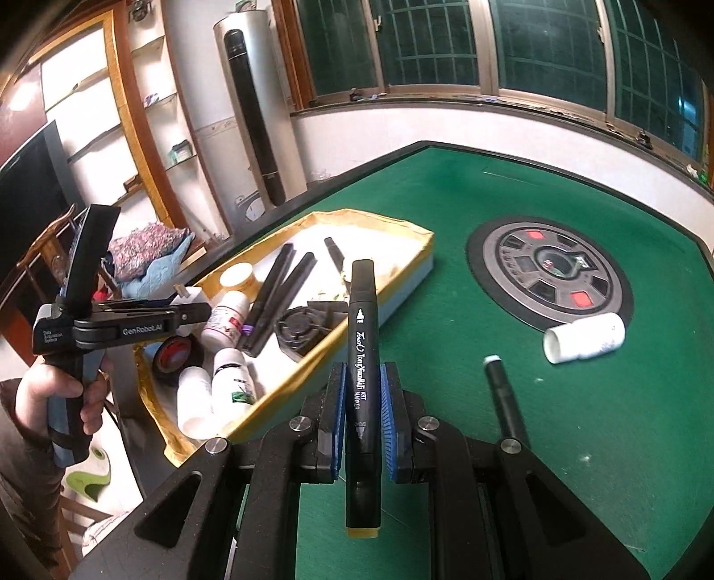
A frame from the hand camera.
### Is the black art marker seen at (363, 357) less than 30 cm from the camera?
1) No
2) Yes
2

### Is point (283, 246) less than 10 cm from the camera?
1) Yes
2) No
2

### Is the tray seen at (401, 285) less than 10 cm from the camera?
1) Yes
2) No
2

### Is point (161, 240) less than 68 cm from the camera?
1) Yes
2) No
2

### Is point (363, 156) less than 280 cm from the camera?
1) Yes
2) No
1

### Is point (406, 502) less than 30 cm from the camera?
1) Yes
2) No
1

